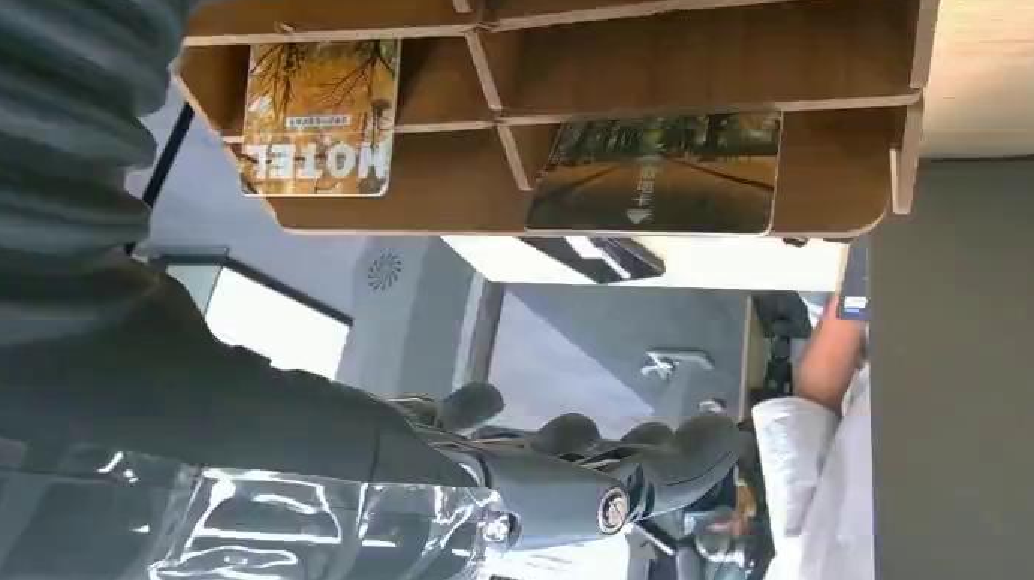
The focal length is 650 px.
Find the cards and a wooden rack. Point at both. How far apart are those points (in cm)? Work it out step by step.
Cards: at (653, 171), depth ≈ 14.2 cm
Wooden rack: at (846, 91), depth ≈ 13.9 cm
Gap across the image ≈ 4.5 cm
Depth gap = 14.2 - 13.9 = 0.3 cm
Distance = √(gap across the image² + depth gap²) = √(4.5² + 0.3²) = 4.5 cm
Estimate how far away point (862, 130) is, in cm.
16.4
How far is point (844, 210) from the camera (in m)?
0.155
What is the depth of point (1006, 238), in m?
0.306
